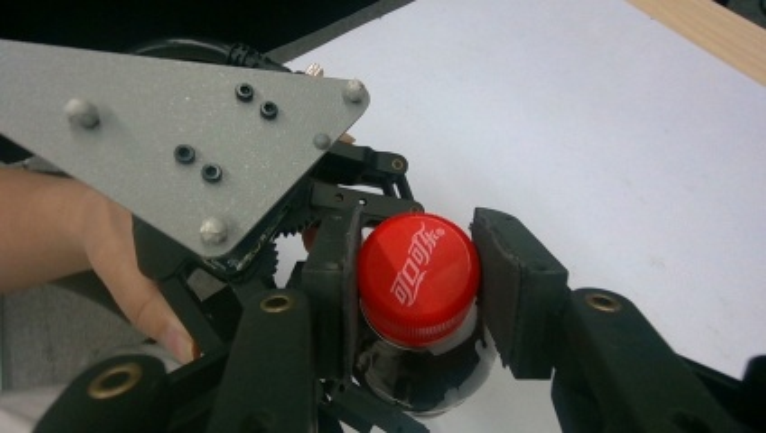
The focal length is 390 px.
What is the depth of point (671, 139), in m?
0.360
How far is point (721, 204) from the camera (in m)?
0.326
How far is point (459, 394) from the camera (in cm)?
11.7
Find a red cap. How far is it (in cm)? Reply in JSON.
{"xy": [418, 275], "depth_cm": 8.6}
